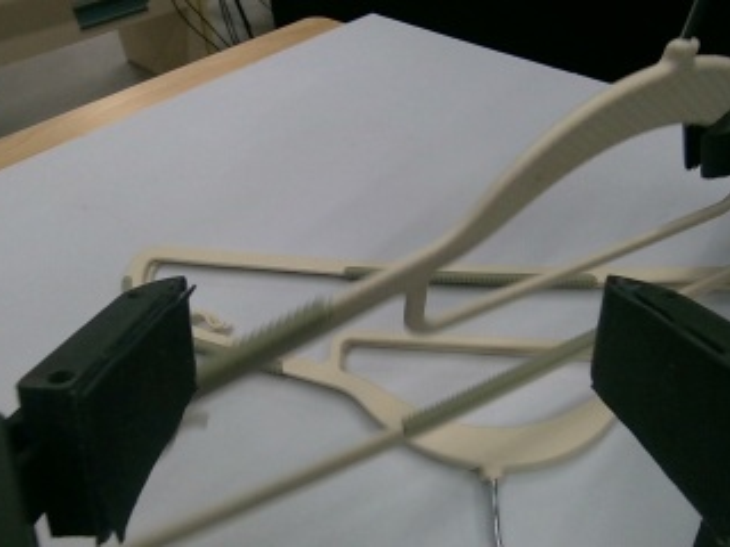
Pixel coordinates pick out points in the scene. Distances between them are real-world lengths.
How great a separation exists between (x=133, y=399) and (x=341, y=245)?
0.854 feet

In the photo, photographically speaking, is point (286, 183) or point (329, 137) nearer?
point (286, 183)

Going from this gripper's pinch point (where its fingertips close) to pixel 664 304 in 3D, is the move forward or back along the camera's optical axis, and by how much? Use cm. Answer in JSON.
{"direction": "back", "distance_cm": 3.2}

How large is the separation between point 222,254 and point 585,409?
226 millimetres

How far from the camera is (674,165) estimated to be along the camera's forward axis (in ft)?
1.31

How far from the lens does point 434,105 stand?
46.4 centimetres

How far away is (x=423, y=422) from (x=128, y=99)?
46.2 cm

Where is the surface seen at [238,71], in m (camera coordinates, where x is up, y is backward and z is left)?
(0.211, -0.511, 0.133)

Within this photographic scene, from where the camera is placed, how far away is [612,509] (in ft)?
0.71

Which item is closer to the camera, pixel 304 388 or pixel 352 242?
pixel 304 388

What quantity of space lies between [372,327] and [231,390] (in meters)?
0.09

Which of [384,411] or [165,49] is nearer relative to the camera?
[384,411]

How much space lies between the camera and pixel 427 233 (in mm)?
340

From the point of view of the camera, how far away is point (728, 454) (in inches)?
2.59

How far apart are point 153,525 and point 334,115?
35.6 centimetres

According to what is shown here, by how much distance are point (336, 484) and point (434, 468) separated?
1.77 inches

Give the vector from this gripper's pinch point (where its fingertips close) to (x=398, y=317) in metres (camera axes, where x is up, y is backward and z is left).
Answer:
(-0.018, -0.173, -0.014)

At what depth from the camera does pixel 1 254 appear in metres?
0.32

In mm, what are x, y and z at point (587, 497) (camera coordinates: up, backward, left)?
(-98, -219, -97)

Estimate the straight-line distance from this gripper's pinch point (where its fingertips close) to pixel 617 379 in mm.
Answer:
48

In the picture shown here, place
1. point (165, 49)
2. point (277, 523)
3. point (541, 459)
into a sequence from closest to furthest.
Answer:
point (277, 523) → point (541, 459) → point (165, 49)

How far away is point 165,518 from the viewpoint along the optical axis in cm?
20.7

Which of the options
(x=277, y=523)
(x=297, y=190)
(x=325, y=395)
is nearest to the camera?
(x=277, y=523)

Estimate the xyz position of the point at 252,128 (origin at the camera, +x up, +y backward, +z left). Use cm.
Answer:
(12.8, -43.2, 10.0)

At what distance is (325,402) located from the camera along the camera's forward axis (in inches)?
9.75

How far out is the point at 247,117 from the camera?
44.6 cm

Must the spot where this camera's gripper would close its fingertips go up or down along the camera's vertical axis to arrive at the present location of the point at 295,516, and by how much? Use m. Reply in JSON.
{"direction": "down", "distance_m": 0.096}
